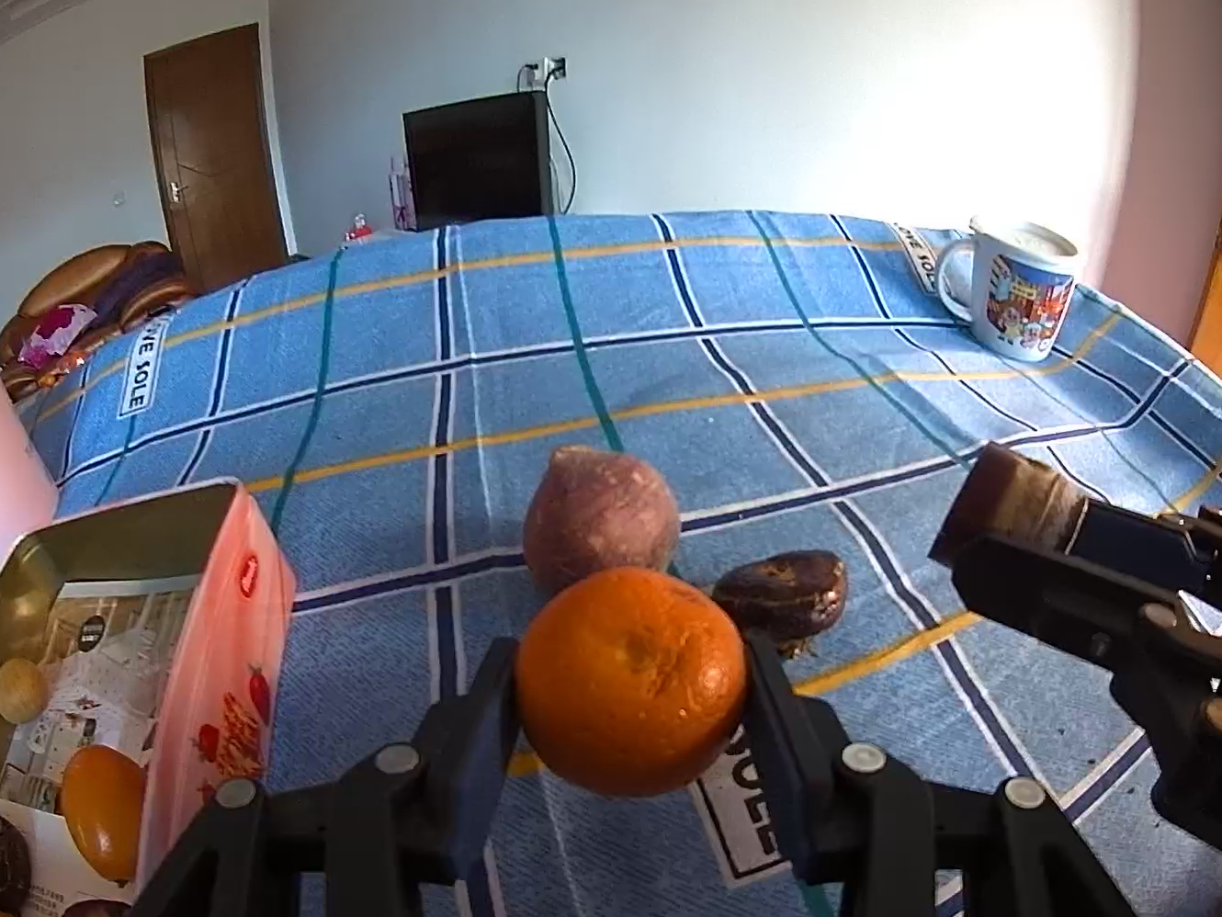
[request] Hey, how wide's the orange fruit @ (633, 670) in metres? Use a full sentence.
[reply] Measured across, the orange fruit @ (633, 670) comes to 0.042 meters.
[request] The orange fruit @ (633, 670) and the dark brown fruit @ (791, 595): which of them is farther from the lens? Use a full sentence.
[reply] Ranking the orange fruit @ (633, 670) and the dark brown fruit @ (791, 595) by depth, the farther comes out as the dark brown fruit.
